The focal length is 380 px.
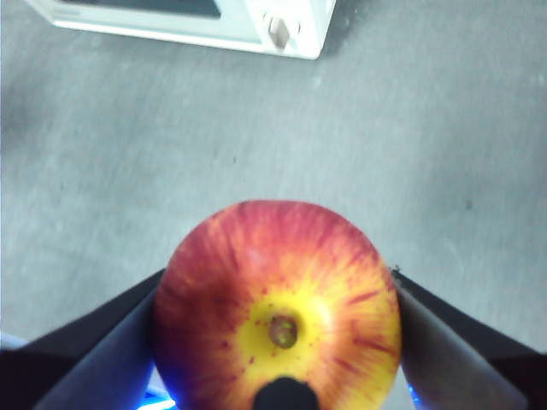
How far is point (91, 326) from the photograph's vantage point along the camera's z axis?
0.088 m

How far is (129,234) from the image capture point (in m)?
0.440

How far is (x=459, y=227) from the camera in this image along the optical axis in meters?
0.372

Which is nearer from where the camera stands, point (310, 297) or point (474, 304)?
point (310, 297)

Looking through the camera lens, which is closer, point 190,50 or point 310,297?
point 310,297

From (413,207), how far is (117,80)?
395 millimetres

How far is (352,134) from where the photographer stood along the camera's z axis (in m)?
0.417

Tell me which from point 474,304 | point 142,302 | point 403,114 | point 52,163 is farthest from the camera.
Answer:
point 52,163

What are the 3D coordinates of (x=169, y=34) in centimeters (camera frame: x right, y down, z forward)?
(-12.9, -19.8, 45.3)

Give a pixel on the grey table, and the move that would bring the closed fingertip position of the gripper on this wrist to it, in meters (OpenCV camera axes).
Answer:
[409,155], offset (0.134, -0.076, 0.265)

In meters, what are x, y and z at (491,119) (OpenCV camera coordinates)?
(0.213, -0.085, 0.390)

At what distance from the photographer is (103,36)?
52.1cm

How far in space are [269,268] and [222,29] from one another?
1.275ft

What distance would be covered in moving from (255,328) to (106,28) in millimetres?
507

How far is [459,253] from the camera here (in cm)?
36.6

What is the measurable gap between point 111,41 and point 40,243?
0.276 metres

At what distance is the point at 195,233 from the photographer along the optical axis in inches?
4.13

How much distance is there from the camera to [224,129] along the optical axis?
45.0cm
